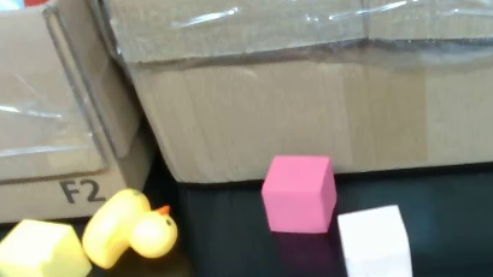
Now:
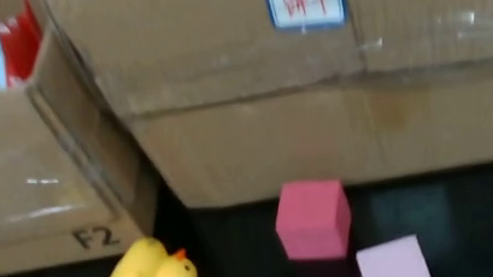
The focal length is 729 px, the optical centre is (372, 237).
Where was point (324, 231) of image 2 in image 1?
[309, 198]
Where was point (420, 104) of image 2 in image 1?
[415, 88]
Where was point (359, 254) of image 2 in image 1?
[341, 217]
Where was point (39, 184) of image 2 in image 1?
[38, 117]
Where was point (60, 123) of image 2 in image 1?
[69, 52]
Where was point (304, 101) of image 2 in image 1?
[305, 71]
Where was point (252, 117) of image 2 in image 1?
[253, 82]
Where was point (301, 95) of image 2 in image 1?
[303, 64]
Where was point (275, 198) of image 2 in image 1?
[265, 178]
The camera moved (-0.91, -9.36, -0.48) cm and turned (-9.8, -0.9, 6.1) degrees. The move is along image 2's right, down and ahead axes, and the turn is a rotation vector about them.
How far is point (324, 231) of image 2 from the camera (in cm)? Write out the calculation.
Match in image 1: (309, 198)
Lens distortion: small
Corrected for the turn = (309, 198) rotated by (9.8, 0.9, -6.1) degrees = (309, 77)
Disparity in y = 77 - 231 = -154 px
Pixels from centre = 77 - 237 = -160 px
Depth = (focal length · move down - pixels from centre · move ahead) / disparity = (729 · (-9.36) - (-160) · (-0.48)) / (-154) = (-6823.44 - 76.8) / (-154) = -6900.24 / (-154) = 44.8 cm
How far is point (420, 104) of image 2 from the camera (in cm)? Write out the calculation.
Match in image 1: (415, 88)
Lens distortion: small
Corrected for the turn = (415, 88) rotated by (9.8, 0.9, -6.1) degrees = (405, -53)
Disparity in y = -53 - 104 = -157 px
Pixels from centre = -53 - 237 = -290 px
Depth = (focal length · move down - pixels from centre · move ahead) / disparity = (729 · (-9.36) - (-290) · (-0.48)) / (-157) = (-6823.44 - 139.2) / (-157) = -6962.64 / (-157) = 44.3 cm
